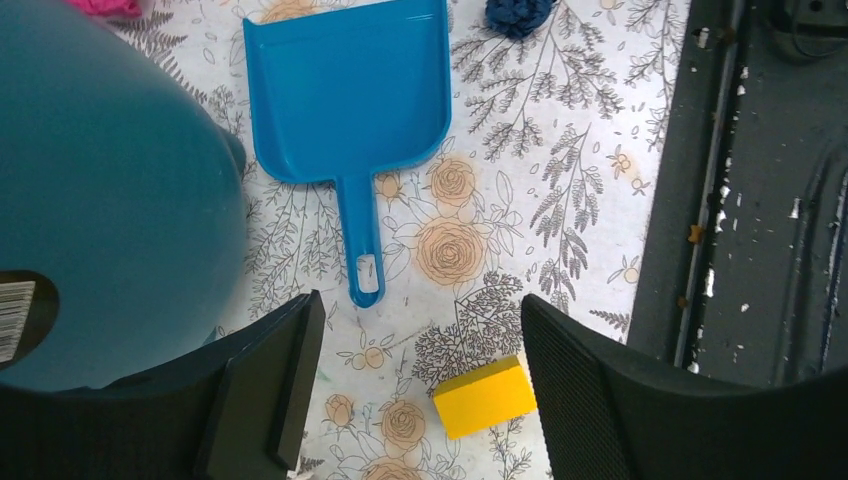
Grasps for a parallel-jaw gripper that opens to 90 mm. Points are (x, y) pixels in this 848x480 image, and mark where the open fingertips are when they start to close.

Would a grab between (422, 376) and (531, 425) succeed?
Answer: Yes

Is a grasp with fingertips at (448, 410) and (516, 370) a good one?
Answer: No

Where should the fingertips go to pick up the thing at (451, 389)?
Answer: [[466, 352], [499, 431]]

